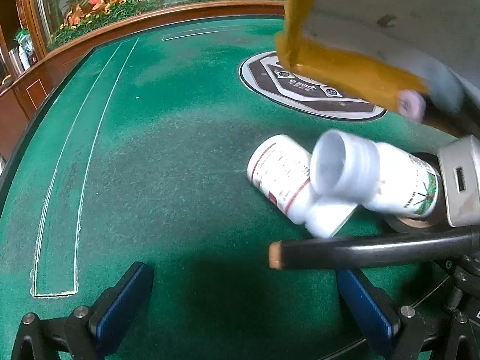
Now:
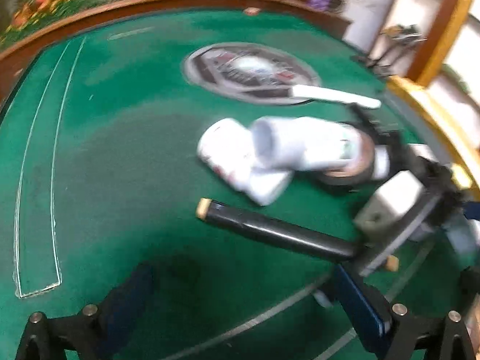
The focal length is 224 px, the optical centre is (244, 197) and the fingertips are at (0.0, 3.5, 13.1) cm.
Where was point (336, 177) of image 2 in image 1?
[410, 226]
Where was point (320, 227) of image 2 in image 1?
[386, 283]
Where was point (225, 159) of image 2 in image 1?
[280, 182]
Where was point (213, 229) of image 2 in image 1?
[256, 265]
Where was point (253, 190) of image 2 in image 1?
[314, 225]
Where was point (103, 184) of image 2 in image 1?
[137, 194]
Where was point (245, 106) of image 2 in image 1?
[305, 118]
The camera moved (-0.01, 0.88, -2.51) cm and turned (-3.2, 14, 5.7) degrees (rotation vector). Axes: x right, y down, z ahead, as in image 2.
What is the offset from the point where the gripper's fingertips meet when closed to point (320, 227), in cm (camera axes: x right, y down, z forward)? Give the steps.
Same point in image 1: (386, 283)
Lens distortion: too large to triangulate
Depth by eye ≈ 15.2 cm
Right of the camera ≈ 5.4 cm
Down from the camera ≈ 2.1 cm
Offset = (right, down, depth) - fingertips = (5.4, 2.1, 15.2) - (0.0, 3.5, 13.1) = (5.4, -1.4, 2.1) cm
Between the fingers? no
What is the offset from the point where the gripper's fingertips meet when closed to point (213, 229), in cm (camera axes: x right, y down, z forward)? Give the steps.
Same point in image 1: (256, 265)
Lens distortion: small
With the camera's turn undone = (256, 265) rotated by (3.2, -14, -5.7) degrees = (207, 254)
Disparity in y = 254 - 229 = 25 px
Pixels from centre = 254 - 197 = 57 px
Depth = (focal length * move down - pixels from centre * move ahead) / disparity = (224 * 0.88 - 57 * (-2.51)) / 25 = (197.12 - (-143.07)) / 25 = 340.19 / 25 = 13.6 cm
Right of the camera = (x - centre x) * depth / focal length = (213 - 244) * 13.6 / 224 = -1.9 cm
Down from the camera = (y - centre y) * depth / focal length = (229 - 197) * 13.6 / 224 = 1.9 cm
Offset = (right, down, depth) - fingertips = (-1.9, 1.9, 13.6) - (0.0, 3.5, 13.1) = (-1.9, -1.6, 0.5) cm
Between the fingers? maybe
